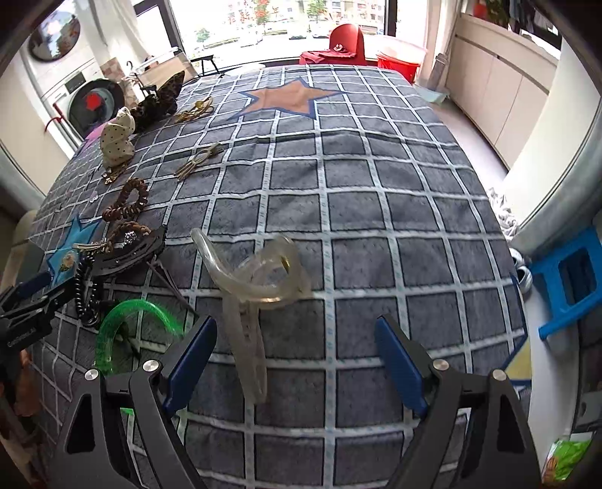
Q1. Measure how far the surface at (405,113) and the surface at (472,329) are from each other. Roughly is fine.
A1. 248 mm

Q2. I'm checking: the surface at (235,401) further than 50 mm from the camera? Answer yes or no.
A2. yes

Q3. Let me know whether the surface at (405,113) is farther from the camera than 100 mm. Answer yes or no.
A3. yes

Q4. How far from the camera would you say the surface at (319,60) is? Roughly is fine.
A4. 1008 mm

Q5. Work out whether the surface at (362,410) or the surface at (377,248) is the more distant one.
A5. the surface at (377,248)

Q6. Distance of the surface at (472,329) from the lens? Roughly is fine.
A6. 108 mm

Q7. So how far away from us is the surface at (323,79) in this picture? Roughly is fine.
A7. 277 mm

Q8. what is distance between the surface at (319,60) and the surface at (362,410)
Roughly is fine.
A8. 1554 mm

